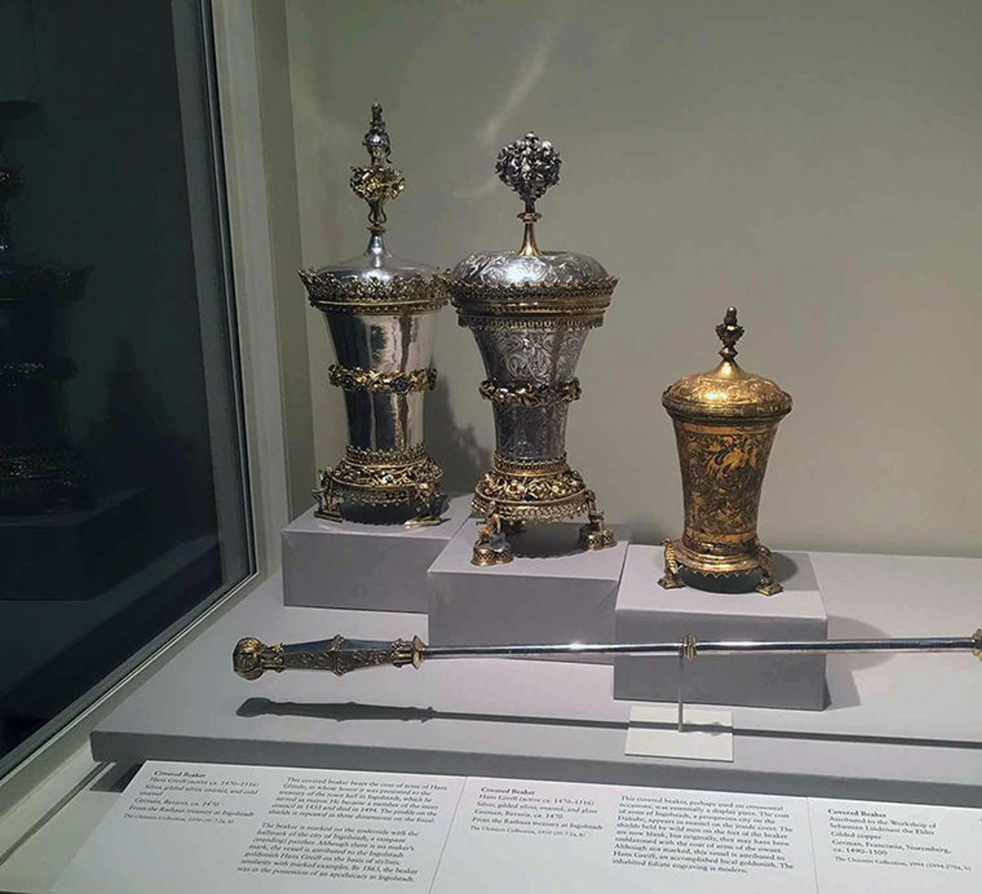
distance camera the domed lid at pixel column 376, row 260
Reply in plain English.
The domed lid at pixel column 376, row 260 sits about 1.36 m away.

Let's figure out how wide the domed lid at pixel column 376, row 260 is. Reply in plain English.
0.11 m wide.

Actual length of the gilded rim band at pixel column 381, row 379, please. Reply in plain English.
It's 0.09 m long.

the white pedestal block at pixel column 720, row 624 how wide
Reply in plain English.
That'd be about 0.16 m.

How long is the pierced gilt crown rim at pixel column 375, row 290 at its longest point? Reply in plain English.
Roughly 0.12 m.

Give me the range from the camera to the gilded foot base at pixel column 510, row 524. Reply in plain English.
The gilded foot base at pixel column 510, row 524 sits about 1.34 m away.

